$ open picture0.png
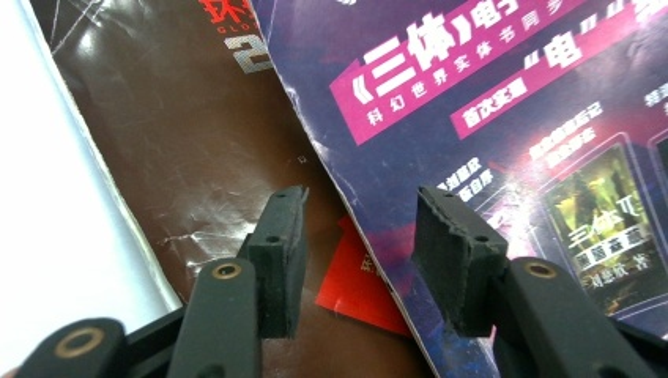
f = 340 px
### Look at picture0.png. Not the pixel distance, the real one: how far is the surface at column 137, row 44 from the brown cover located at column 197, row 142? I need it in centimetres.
5.2

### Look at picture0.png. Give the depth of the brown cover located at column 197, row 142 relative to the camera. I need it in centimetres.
12.9

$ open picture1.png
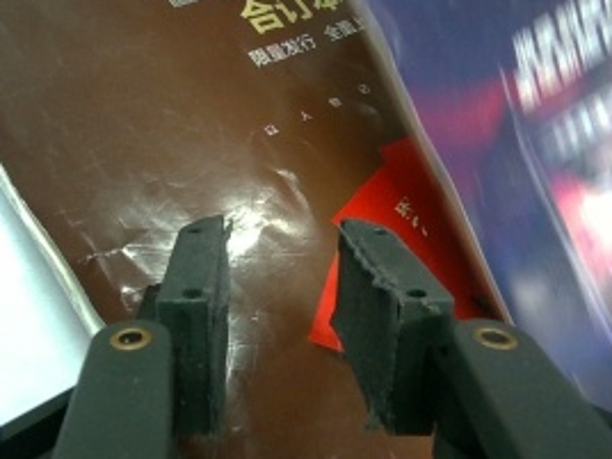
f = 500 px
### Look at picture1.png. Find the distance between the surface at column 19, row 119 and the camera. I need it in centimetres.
10.9

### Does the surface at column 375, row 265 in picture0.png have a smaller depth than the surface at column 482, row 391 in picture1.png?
no

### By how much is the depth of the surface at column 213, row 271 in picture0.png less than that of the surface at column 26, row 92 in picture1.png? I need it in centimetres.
4.5

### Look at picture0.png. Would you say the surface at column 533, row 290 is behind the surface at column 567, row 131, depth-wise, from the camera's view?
no

